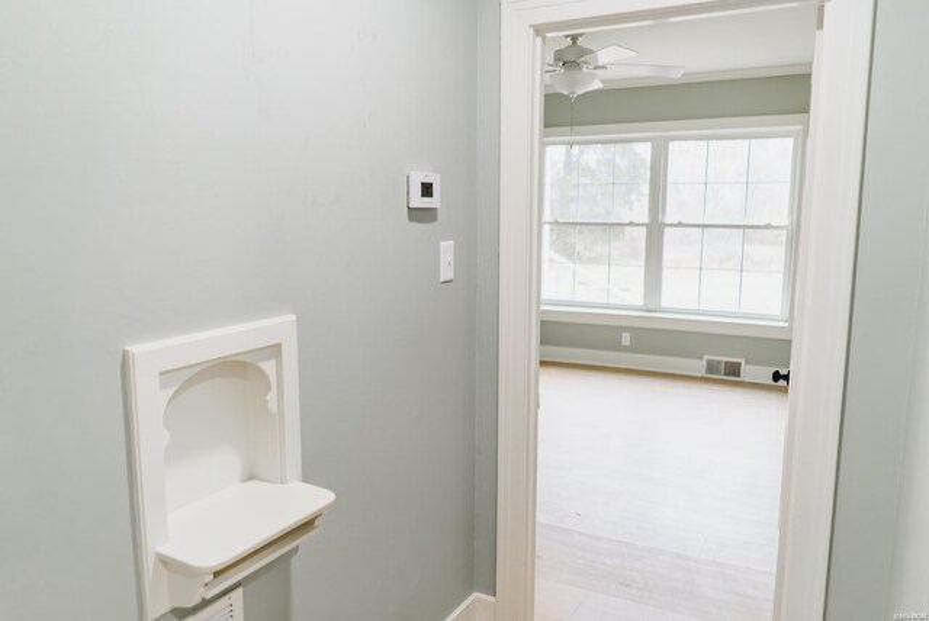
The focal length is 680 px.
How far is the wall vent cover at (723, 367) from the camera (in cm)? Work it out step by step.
Edges: (703, 365), (743, 369)
Physical size ≈ 33.8 cm
Size in pixels = √((743 - 703)² + (369 - 365)²) = 40 px
Distance from the camera = focal length · physical size / size in pixels = 680 · 33.8 / 40 = 574.6 cm
